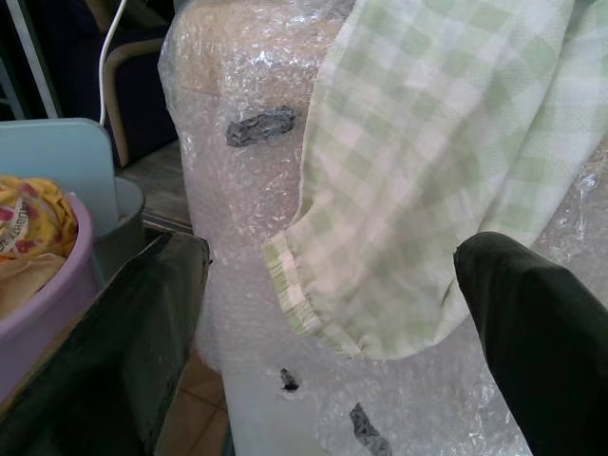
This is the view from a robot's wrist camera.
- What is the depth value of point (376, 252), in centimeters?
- Roughly 21.3 centimetres
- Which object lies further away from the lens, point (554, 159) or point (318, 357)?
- Point (318, 357)
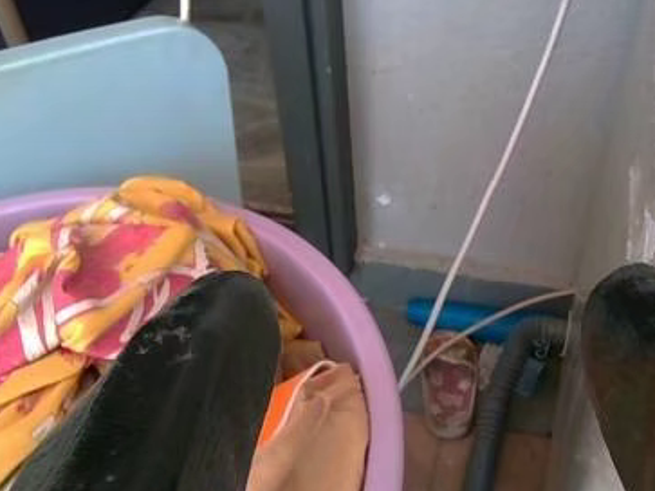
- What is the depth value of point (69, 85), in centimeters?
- Roughly 46.2 centimetres
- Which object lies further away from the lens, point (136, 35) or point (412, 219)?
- Point (412, 219)
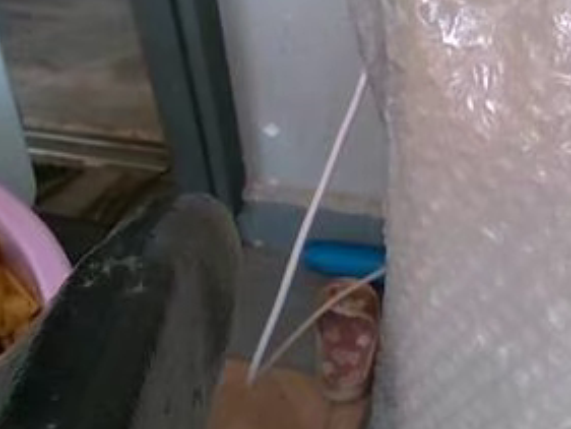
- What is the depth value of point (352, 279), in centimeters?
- Roughly 102.1 centimetres
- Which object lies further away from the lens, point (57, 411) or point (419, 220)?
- Point (419, 220)
